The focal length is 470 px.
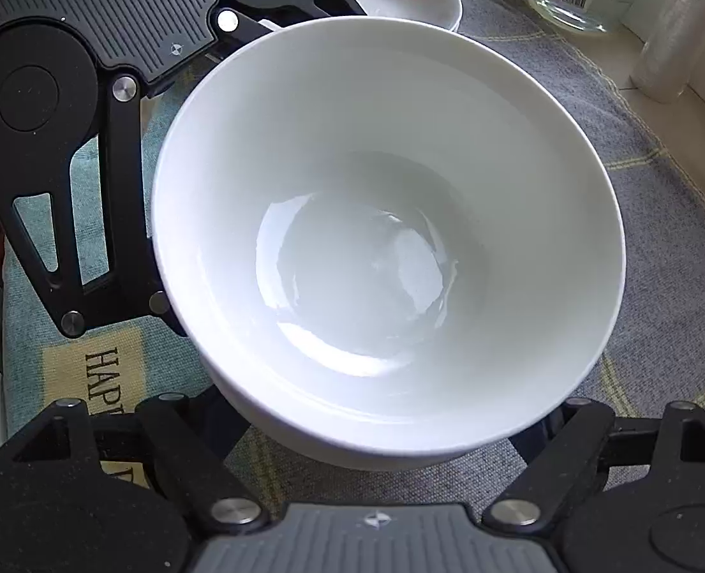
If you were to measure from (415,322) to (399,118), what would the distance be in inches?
2.18

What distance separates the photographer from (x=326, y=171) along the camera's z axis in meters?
0.127

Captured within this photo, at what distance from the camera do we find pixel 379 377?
0.117 m

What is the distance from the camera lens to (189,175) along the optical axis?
93 millimetres

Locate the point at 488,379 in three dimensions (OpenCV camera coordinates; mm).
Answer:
(30, 21, 101)

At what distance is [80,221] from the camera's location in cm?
22.8

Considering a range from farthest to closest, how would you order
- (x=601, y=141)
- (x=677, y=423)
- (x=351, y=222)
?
1. (x=601, y=141)
2. (x=351, y=222)
3. (x=677, y=423)

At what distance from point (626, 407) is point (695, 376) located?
51 mm

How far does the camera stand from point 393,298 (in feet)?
0.419

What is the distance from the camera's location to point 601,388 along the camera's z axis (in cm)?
19.5

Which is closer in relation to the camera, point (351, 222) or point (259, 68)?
point (259, 68)

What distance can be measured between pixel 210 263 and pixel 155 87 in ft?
0.201

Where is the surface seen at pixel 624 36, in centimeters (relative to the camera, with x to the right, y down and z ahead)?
(27.4, -25.1, 37.3)

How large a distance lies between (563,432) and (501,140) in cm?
7.6

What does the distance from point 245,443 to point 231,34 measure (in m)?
0.149

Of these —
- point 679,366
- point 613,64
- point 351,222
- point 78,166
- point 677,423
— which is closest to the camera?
point 677,423

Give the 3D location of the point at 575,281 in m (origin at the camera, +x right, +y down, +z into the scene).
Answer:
(0.051, -0.001, 0.101)

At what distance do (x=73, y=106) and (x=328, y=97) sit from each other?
0.071m

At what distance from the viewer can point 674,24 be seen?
0.870 feet

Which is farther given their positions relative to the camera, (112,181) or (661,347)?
(661,347)

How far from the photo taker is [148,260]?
128 millimetres

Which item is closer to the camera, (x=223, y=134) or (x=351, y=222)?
(x=223, y=134)

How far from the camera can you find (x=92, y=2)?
0.102m
